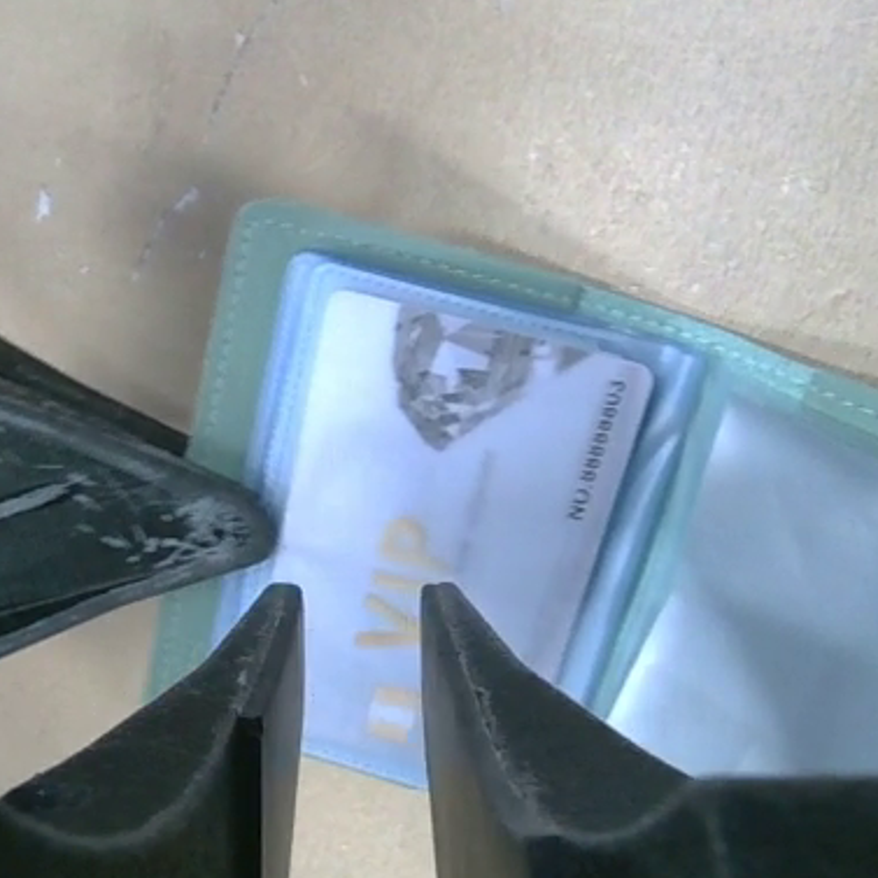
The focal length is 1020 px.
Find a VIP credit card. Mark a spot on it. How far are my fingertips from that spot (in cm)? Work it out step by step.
Where the fingertips would meet: pixel (359, 602), depth ≈ 15.0 cm
VIP credit card: pixel (471, 422), depth ≈ 16.7 cm
Forward = object depth − fingertip depth = 16.7 − 15.0 = 1.7 cm
Right of the fingertips ≈ 1.8 cm
Down from the fingertips ≈ -2.8 cm
Total distance = √(forward² + right² + down²) = √(1.7² + 1.8² + (-2.8)²) = 3.7 cm
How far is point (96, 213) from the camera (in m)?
0.25
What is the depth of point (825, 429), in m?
0.15
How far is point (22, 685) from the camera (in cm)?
30.8
